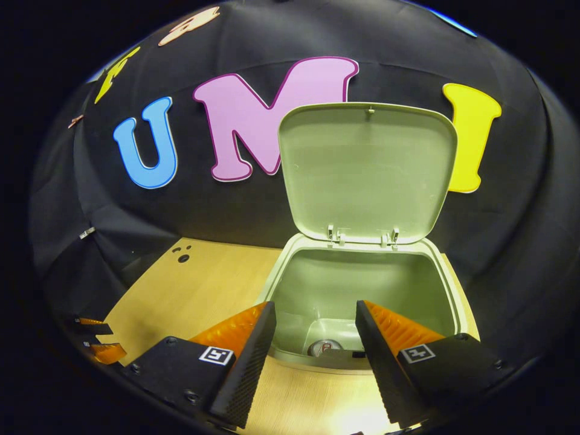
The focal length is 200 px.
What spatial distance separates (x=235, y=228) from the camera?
2.007 ft

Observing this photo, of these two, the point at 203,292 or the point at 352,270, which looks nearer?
the point at 352,270

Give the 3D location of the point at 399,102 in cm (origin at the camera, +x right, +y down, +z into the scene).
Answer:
(18.8, -24.2, 25.0)

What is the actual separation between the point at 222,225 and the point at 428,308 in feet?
1.987

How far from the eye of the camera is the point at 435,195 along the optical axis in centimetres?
17.3

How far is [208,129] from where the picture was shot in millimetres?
377

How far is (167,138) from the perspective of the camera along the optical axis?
0.403 m

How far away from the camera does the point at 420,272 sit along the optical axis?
220mm

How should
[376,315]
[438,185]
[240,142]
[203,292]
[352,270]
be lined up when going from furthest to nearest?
1. [203,292]
2. [240,142]
3. [352,270]
4. [438,185]
5. [376,315]

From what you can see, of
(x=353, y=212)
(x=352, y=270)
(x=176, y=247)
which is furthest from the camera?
(x=176, y=247)

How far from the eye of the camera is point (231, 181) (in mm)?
468

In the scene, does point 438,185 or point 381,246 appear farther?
point 381,246

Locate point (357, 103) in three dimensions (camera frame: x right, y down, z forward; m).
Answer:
(0.055, -0.116, 0.136)

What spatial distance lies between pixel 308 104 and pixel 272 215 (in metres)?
0.333

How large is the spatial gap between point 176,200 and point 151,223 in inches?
12.56

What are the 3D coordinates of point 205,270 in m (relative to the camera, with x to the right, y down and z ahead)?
(-0.298, 0.202, 0.606)

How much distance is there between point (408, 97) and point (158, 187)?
2.378 ft

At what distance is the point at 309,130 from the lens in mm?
171

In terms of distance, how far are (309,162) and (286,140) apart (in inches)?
1.43

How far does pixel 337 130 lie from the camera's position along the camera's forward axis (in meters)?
0.164

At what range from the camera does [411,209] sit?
7.75 inches

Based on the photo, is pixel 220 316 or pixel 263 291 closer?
pixel 263 291

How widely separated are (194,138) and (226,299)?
1.607 feet
